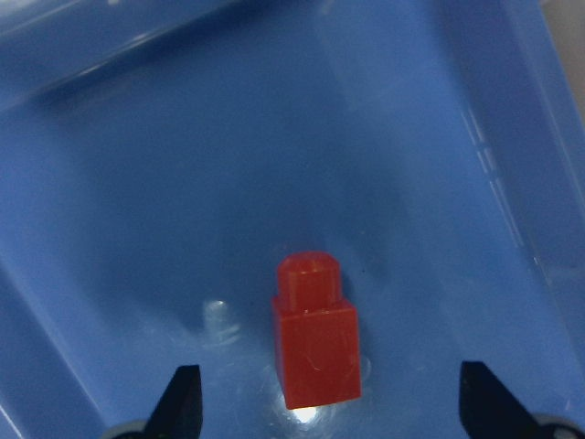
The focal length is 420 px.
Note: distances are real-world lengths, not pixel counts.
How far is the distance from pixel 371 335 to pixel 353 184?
0.07m

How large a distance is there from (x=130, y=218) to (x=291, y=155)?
7.5 cm

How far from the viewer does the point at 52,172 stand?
17.3cm

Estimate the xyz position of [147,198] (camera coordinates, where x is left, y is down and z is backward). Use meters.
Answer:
(0.063, -0.010, -0.181)

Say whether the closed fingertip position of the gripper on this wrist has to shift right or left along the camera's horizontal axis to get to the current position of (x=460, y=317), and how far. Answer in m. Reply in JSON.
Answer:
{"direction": "right", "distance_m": 0.071}

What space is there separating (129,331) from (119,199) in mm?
58

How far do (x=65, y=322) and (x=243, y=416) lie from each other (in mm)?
90

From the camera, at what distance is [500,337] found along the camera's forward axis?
22.0 cm

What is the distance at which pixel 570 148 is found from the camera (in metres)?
0.19

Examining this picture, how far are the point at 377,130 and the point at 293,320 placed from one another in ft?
0.31

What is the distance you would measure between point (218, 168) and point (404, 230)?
0.09 m

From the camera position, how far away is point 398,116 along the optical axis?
0.646ft

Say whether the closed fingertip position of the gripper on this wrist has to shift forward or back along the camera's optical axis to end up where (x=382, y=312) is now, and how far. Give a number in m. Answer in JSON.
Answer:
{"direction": "forward", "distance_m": 0.046}

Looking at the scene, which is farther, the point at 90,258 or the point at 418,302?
the point at 418,302

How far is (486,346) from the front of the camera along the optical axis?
219mm

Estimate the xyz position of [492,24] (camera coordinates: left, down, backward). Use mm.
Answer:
(-86, -86, -185)

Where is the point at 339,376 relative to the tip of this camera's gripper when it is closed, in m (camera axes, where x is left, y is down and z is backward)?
(-0.006, 0.006, -0.013)

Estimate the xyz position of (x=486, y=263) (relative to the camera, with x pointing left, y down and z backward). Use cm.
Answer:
(-9.7, 2.1, -21.4)

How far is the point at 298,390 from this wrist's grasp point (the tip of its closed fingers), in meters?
0.02

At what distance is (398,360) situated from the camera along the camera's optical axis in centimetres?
21.1

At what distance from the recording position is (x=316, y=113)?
0.624 ft

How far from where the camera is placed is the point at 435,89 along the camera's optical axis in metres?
0.20

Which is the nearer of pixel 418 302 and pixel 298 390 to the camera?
pixel 298 390

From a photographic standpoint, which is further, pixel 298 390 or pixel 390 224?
pixel 390 224

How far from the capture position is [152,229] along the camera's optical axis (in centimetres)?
18.3
